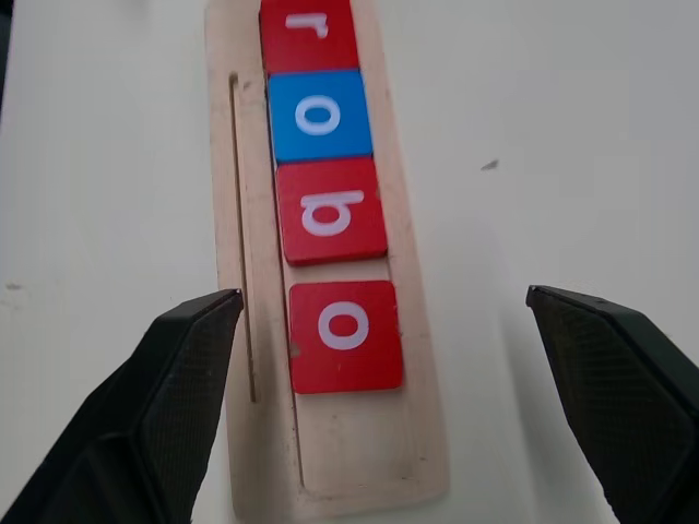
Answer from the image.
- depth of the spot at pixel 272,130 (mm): 139
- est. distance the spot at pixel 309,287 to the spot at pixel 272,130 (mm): 53
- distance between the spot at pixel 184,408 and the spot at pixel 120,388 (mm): 11
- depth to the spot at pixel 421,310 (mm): 135
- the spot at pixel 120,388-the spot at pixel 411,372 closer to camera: spot at pixel 120,388
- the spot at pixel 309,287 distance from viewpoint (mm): 126
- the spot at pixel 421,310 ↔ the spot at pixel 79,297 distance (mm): 114
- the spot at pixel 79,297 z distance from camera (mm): 145
